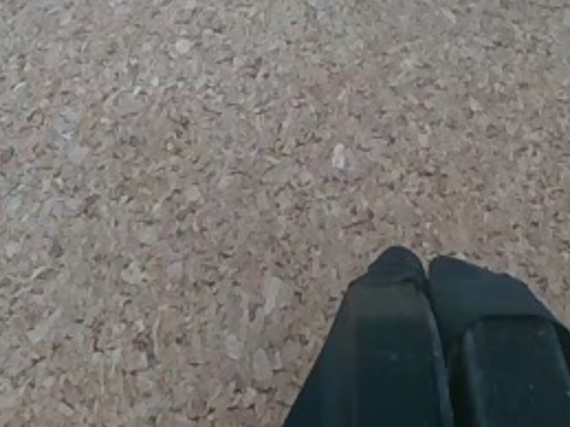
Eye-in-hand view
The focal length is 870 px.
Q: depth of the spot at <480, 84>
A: 13.4 centimeters.
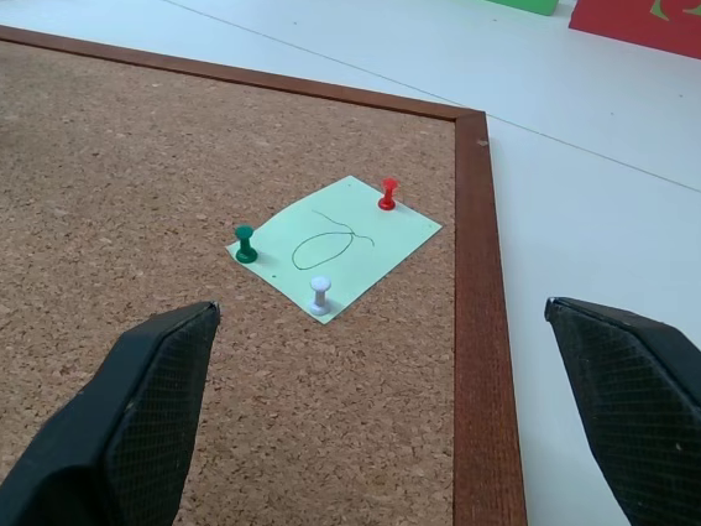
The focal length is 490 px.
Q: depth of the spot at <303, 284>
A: 17.2 centimeters.
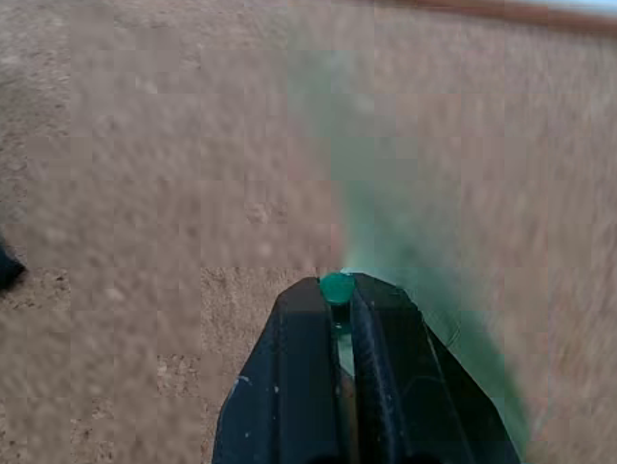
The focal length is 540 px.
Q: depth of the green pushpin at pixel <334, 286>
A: 10.5 centimeters.
